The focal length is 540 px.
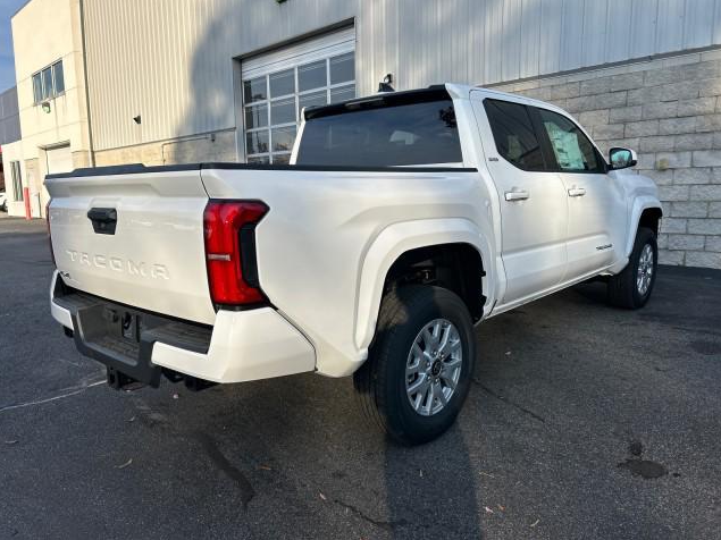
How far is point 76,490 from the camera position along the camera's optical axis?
258 cm

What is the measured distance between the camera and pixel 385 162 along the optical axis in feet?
12.7

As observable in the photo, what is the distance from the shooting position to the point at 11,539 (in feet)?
7.32

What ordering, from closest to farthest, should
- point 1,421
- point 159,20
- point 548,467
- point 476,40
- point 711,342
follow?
point 548,467, point 1,421, point 711,342, point 476,40, point 159,20

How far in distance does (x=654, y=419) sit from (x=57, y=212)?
360 cm

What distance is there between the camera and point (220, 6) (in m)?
14.7

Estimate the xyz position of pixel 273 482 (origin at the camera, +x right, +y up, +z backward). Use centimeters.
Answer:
(-42, -102, -260)

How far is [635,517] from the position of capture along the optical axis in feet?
7.45

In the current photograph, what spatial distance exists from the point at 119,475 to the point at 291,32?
482 inches

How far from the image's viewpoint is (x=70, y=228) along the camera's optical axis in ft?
9.52

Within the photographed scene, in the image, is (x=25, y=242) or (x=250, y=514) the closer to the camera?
(x=250, y=514)

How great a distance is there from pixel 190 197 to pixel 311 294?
63 cm

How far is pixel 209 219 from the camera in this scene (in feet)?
6.88

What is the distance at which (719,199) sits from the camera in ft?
24.8

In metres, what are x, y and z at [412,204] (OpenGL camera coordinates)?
(0.26, 0.33, -2.72)

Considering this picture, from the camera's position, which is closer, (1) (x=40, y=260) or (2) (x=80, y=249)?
(2) (x=80, y=249)

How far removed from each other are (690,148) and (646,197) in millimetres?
2927

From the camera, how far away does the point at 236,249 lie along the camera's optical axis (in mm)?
2083

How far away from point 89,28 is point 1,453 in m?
22.1

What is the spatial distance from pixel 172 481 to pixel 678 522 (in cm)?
225

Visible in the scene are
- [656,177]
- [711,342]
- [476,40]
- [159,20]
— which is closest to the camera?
[711,342]

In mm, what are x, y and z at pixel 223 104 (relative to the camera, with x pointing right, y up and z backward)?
(-3863, 4643, -15301)

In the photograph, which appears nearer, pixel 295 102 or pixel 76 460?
pixel 76 460
